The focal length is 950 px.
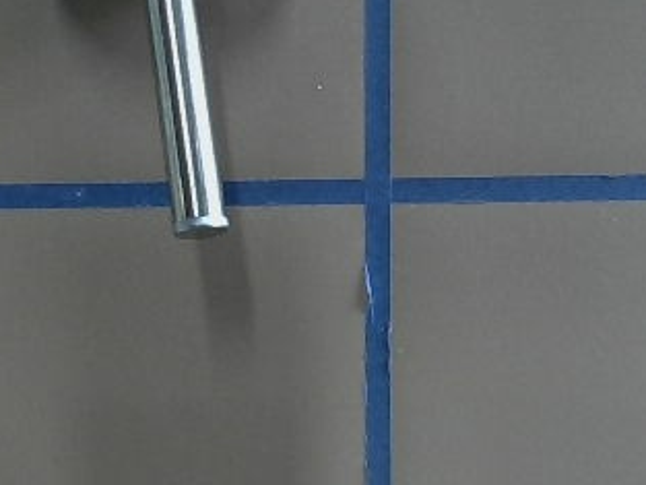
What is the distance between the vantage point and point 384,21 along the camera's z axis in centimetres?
37.4

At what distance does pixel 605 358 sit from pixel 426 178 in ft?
0.318

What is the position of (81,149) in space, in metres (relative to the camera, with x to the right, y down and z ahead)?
(-0.096, -0.037, 0.383)

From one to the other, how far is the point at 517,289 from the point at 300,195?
0.092m

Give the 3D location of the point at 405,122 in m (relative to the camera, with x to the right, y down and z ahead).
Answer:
(0.032, -0.047, 0.372)

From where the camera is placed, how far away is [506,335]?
0.365m

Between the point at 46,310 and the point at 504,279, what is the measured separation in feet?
0.594

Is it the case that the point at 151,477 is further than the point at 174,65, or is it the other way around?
the point at 151,477

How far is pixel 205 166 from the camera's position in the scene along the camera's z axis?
324mm

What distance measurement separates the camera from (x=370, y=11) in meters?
0.374

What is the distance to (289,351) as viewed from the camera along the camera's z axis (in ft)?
1.222

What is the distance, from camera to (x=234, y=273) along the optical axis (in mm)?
376

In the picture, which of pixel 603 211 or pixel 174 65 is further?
pixel 603 211

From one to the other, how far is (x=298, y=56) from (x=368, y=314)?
0.345ft

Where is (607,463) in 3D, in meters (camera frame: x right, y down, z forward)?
(0.108, 0.084, 0.359)

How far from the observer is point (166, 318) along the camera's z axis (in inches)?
14.87

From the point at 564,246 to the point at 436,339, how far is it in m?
0.061

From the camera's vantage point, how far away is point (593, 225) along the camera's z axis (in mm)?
363

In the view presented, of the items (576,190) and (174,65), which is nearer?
(174,65)

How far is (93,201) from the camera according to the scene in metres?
0.382

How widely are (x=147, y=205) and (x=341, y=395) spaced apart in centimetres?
10.7
